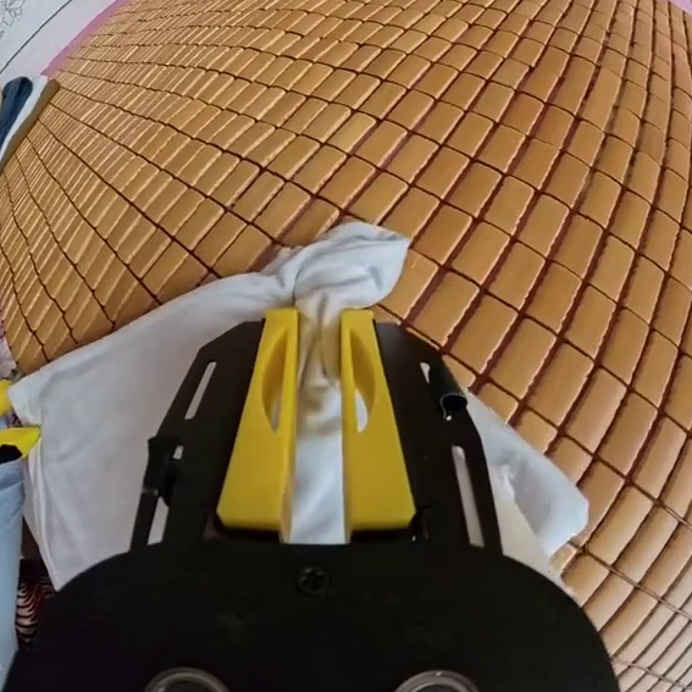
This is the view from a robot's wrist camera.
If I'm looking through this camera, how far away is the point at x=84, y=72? 351 millimetres
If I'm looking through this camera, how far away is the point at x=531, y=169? 166 millimetres
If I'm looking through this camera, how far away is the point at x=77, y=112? 303 millimetres
